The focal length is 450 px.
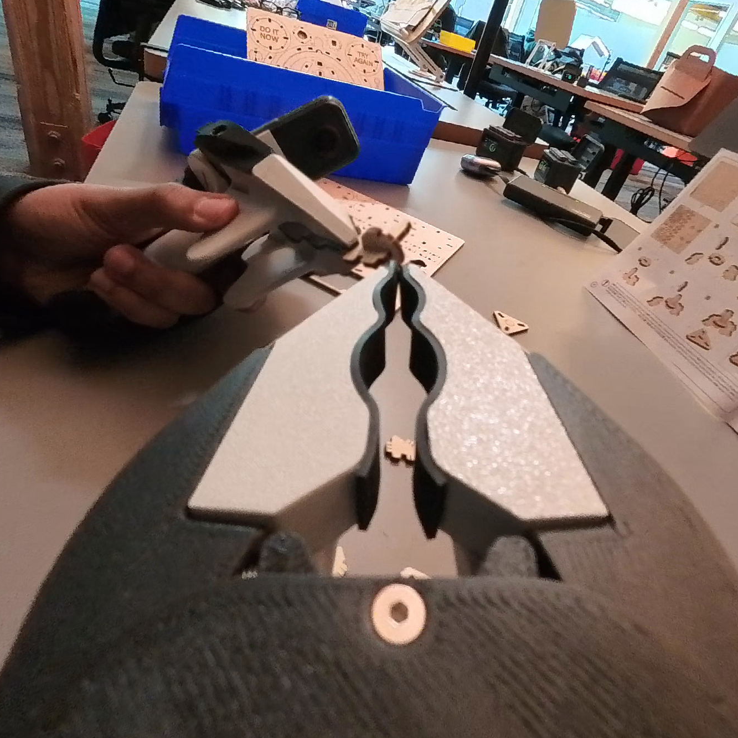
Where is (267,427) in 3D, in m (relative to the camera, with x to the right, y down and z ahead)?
(-0.017, 0.009, 0.081)

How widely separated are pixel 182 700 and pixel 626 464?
65mm

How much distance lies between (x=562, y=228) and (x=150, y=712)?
61.8 cm

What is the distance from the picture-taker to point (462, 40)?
12.020 ft

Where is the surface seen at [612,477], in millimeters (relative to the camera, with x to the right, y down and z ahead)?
(38, 16, 70)

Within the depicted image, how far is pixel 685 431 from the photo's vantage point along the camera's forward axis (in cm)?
29.8

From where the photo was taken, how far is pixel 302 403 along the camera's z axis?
85 mm

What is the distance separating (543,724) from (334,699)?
0.02 metres

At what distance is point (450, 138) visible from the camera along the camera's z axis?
2.590ft

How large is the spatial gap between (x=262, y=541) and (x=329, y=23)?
2207 millimetres

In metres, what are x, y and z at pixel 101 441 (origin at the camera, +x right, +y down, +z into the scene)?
(-0.112, 0.027, 0.206)

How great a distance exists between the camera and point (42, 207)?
210 millimetres

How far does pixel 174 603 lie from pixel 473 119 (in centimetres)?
103.1

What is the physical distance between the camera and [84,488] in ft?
0.63

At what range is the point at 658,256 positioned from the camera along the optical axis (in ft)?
1.26

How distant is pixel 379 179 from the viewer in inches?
20.45

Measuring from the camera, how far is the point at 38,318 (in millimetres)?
239

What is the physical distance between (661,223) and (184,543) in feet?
1.55
